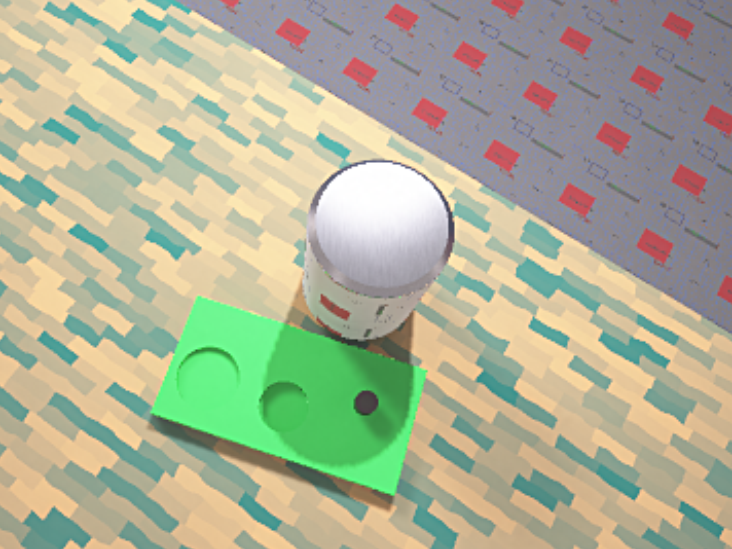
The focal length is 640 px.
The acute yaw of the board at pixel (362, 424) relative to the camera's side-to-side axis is 16 deg.
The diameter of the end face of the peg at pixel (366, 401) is 13 millimeters.
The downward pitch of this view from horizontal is 71 deg.
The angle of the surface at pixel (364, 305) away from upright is 1 deg.
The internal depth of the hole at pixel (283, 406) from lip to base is 6 millimeters.
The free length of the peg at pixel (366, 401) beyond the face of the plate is 13 millimeters.
